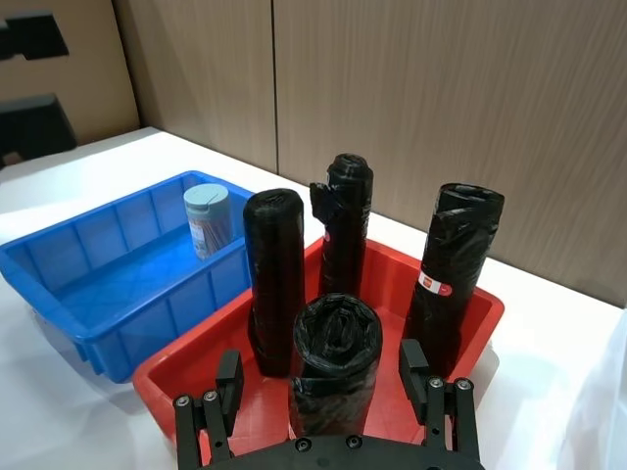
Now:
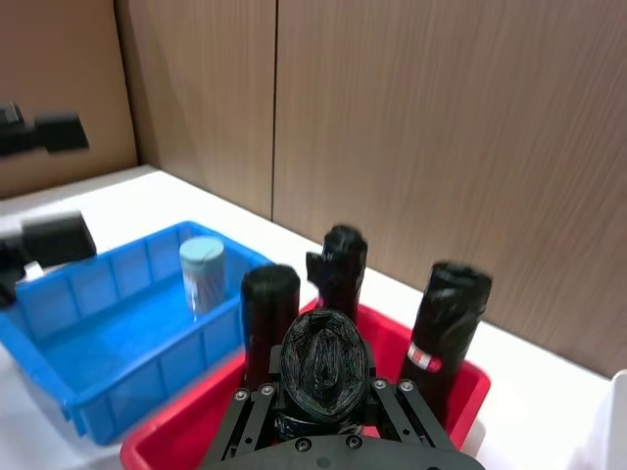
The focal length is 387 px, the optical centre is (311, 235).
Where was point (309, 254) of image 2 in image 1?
[313, 184]
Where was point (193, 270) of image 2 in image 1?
[198, 216]
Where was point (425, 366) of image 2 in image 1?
[436, 290]
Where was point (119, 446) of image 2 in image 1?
[133, 377]
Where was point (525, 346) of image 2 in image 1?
[540, 281]
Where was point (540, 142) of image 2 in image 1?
[555, 60]
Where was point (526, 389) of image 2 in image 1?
[541, 321]
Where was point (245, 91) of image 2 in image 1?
[242, 37]
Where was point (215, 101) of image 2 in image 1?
[212, 51]
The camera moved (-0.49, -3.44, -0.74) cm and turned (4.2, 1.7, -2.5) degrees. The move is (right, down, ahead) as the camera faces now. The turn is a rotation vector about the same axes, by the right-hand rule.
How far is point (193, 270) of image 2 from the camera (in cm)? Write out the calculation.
In image 1: (198, 216)
Lens distortion: small
Corrected for the turn = (198, 216) rotated by (-4.2, -1.7, 2.5) degrees = (186, 239)
Parallax in y = 239 − 270 = -31 px
Pixels from centre = 239 − 235 = 4 px
Depth = (focal length × move down − pixels from centre × move ahead) ÷ parallax = (387 × (-3.44) − 4 × (-0.74)) ÷ (-31) = (-1331.28 − (-2.96)) ÷ (-31) = -1328.32 ÷ (-31) = 42.8 cm
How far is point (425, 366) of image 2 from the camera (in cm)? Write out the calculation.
In image 1: (436, 290)
Lens distortion: small
Corrected for the turn = (436, 290) rotated by (-4.2, -1.7, 2.5) degrees = (422, 324)
Parallax in y = 324 − 366 = -42 px
Pixels from centre = 324 − 235 = 89 px
Depth = (focal length × move down − pixels from centre × move ahead) ÷ parallax = (387 × (-3.44) − 89 × (-0.74)) ÷ (-42) = (-1331.28 − (-65.86)) ÷ (-42) = -1265.42 ÷ (-42) = 30.1 cm
